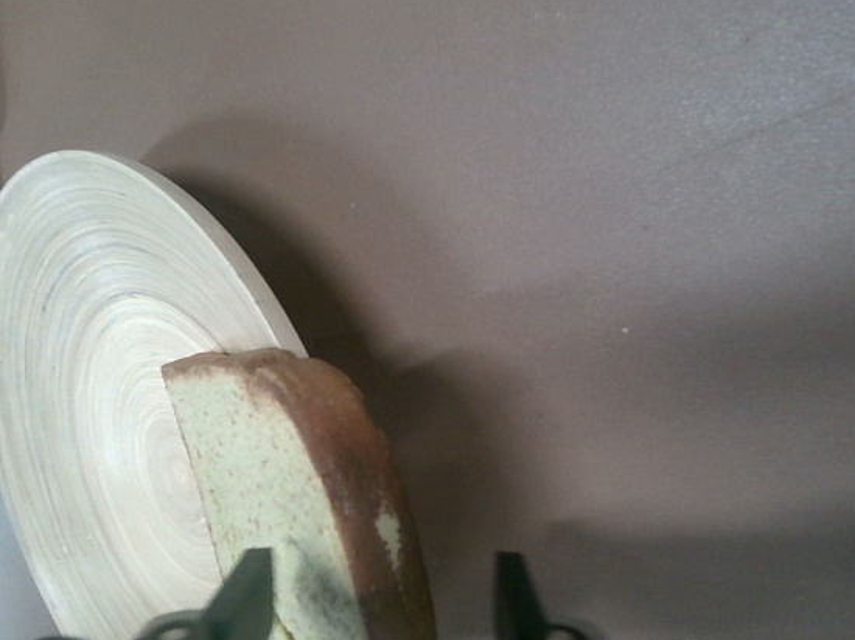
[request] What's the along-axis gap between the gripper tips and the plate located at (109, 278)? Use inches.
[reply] Approx. 4.8 inches
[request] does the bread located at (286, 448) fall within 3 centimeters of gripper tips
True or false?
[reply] False
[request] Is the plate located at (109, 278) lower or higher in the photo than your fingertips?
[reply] Higher
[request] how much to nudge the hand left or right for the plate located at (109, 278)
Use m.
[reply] 0.133 meters to the left
